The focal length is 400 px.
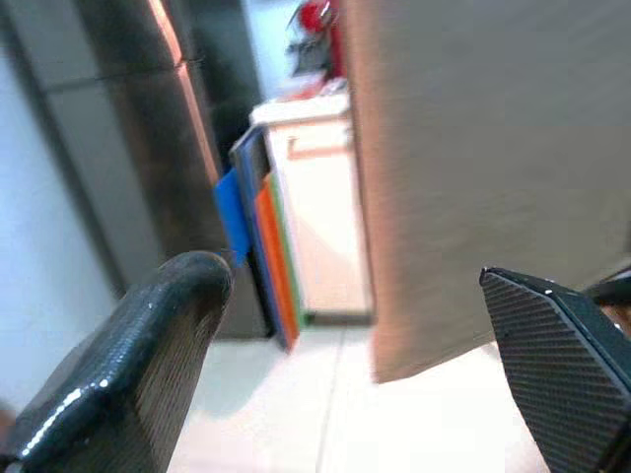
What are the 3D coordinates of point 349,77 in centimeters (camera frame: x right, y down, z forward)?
(2.2, -11.8, 29.8)

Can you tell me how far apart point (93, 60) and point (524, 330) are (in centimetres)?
114.7

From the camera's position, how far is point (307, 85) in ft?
3.55

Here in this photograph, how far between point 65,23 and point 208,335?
114.5 centimetres

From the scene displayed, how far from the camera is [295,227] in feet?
3.79

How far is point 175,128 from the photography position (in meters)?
1.00

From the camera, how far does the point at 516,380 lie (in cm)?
9.0

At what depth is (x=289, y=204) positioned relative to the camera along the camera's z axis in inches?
44.39

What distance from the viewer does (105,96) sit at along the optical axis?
995mm

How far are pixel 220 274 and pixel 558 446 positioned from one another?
77 mm

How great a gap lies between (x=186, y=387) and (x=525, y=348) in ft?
0.23

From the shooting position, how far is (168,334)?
0.224 feet

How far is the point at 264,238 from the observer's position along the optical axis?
1144 millimetres

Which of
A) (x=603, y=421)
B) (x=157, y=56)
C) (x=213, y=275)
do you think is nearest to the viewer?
(x=603, y=421)

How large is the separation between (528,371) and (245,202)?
105.9 centimetres

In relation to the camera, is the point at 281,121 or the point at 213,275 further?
the point at 281,121

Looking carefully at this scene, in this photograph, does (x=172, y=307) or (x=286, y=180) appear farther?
(x=286, y=180)

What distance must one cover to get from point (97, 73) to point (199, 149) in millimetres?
302

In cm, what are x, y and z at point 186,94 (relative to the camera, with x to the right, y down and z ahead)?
(-31.9, -34.2, 96.5)

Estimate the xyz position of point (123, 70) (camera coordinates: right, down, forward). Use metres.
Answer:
(-0.470, -0.399, 0.961)

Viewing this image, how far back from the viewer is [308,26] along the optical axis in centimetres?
124.5

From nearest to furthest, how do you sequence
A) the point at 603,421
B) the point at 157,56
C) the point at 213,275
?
the point at 603,421 → the point at 213,275 → the point at 157,56

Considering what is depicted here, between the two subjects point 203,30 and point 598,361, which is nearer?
point 598,361
